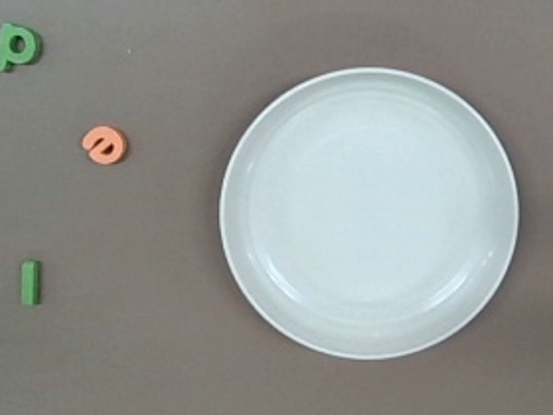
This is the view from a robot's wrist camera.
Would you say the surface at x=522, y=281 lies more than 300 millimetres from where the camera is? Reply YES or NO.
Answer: YES
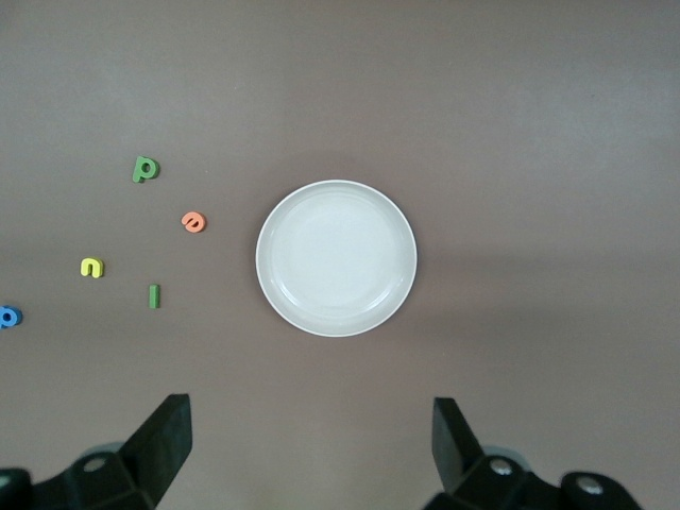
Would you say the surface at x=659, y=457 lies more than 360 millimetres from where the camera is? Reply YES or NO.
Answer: YES
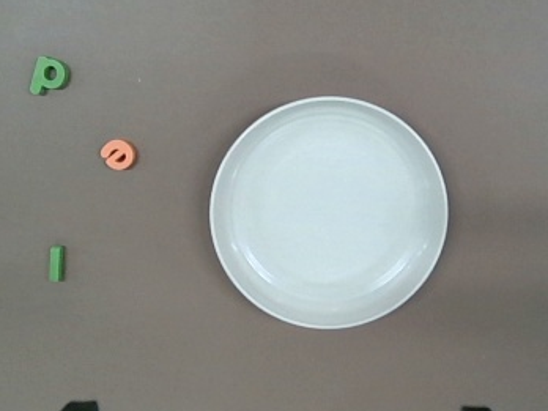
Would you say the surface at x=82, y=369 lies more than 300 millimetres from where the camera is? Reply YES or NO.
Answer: YES
